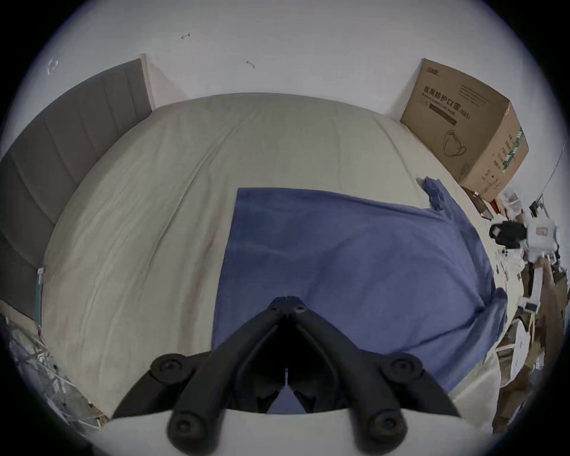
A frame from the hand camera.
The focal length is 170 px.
- Has the spot at (403, 250) got more than 20 inches of space between it and the camera? Answer yes or no.
- no
- how far away is the spot at (301, 178) from the camera in this shot
A rough figure will do.
- The camera is 12 inches from the spot at (301, 178).
- I want to know how far the spot at (354, 221) is from the spot at (172, 278). A rough figure will do.
- Around 11 inches.
- Roughly how far is the spot at (384, 274) from the spot at (362, 326) in the actual scene? A rough figure will do.
- ~3 inches
- Compare the depth of the spot at (354, 221) and the spot at (362, 326); which is closer to the camera?
- The spot at (362, 326) is nearer the lens.
